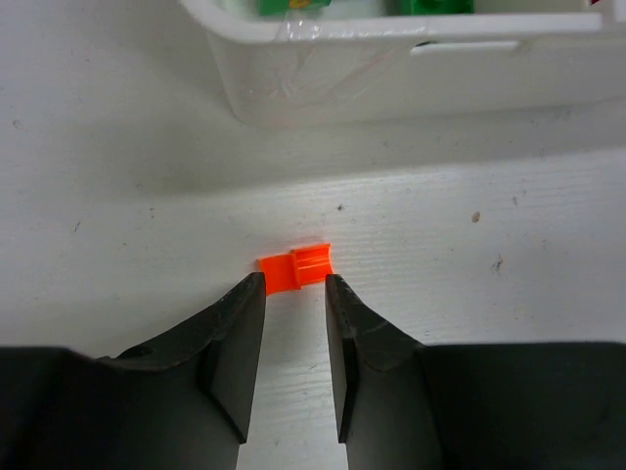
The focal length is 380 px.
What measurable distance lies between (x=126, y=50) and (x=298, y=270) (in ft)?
0.378

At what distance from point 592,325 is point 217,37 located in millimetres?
231

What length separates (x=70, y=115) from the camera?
15.0 cm

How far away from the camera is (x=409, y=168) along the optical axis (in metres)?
0.182

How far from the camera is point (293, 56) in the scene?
0.086 metres

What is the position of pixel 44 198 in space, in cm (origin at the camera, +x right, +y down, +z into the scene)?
(-10.6, -1.7, 14.8)

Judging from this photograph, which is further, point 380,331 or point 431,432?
point 380,331

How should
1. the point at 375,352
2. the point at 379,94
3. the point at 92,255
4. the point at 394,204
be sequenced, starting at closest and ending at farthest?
the point at 375,352 → the point at 379,94 → the point at 92,255 → the point at 394,204

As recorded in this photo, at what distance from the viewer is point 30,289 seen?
14.7 cm

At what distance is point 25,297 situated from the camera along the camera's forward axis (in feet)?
0.482

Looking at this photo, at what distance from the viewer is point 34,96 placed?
148 mm

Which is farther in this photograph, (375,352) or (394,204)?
(394,204)

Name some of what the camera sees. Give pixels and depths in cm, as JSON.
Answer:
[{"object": "white tray", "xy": [391, 69], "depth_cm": 10.4}]

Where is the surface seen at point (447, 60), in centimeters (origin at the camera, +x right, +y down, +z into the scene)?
(3.6, -4.9, 10.3)

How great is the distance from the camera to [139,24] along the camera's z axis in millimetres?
156

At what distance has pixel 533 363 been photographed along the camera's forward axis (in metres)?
0.033

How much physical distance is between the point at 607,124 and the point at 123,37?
24.6 cm

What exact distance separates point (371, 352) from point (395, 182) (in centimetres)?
12.1
